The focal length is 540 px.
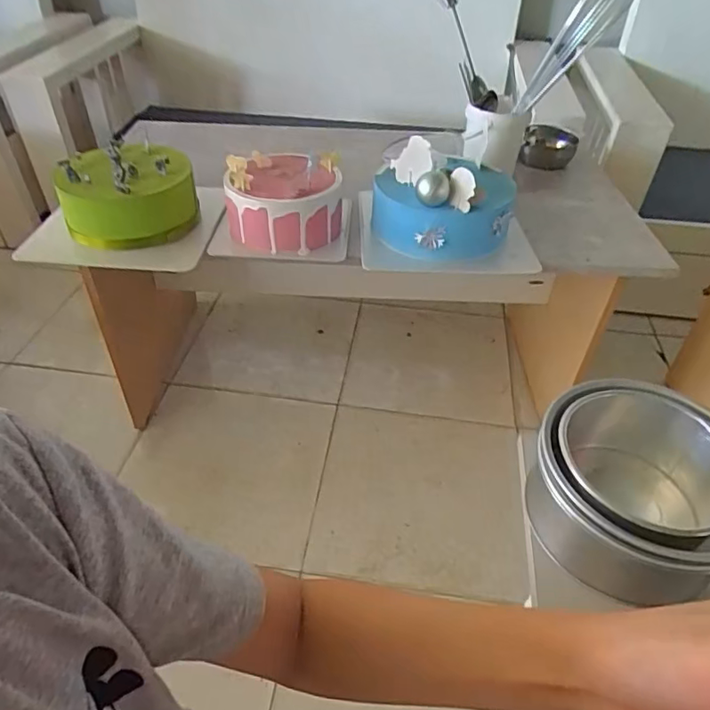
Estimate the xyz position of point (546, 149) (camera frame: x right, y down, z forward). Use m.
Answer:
(0.382, -0.411, 1.084)

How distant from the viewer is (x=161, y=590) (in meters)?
0.262

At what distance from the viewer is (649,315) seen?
148.7 centimetres

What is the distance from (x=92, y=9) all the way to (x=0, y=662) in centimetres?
205.5

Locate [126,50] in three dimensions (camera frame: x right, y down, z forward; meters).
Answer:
(-0.732, -0.978, 1.744)

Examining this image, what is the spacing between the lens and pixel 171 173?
2.652 ft

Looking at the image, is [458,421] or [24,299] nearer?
[458,421]

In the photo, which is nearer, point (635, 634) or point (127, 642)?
point (635, 634)

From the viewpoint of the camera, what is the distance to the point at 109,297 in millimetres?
1175

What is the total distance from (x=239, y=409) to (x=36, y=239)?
22.80 inches

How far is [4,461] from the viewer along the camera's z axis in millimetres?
220

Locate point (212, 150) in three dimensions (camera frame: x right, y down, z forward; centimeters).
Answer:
(-32.5, -46.5, 123.7)

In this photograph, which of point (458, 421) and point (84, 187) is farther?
point (458, 421)

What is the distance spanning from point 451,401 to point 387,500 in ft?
1.010

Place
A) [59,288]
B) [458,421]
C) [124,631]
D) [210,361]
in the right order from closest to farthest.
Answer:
[124,631], [458,421], [210,361], [59,288]

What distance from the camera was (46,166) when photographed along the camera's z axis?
1414 millimetres

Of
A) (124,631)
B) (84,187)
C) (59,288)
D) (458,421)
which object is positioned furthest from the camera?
(59,288)

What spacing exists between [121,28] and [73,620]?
78.44 inches

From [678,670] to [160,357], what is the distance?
1179 millimetres

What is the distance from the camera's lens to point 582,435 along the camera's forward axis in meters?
0.559

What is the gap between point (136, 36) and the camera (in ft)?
5.607

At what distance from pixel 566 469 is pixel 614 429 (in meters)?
0.104

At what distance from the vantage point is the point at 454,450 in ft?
3.810
